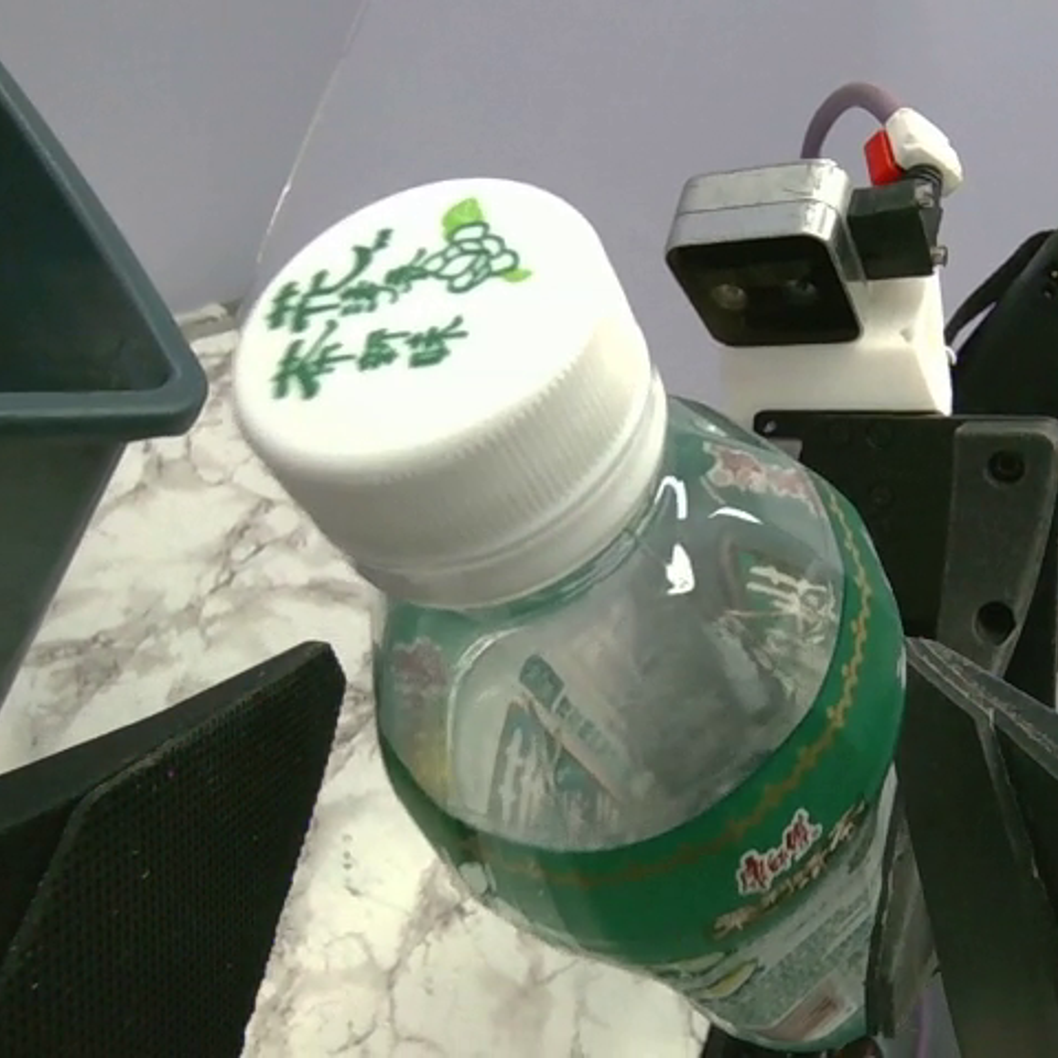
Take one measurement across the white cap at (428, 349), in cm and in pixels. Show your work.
Real span ≈ 3.3 cm
Edges: (360, 213), (546, 585)
Apparent span = √((546 - 360)² + (585 - 213)²) = 416 px
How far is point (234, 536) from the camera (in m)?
0.740
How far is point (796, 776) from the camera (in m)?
0.094
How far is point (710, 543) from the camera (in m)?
0.090
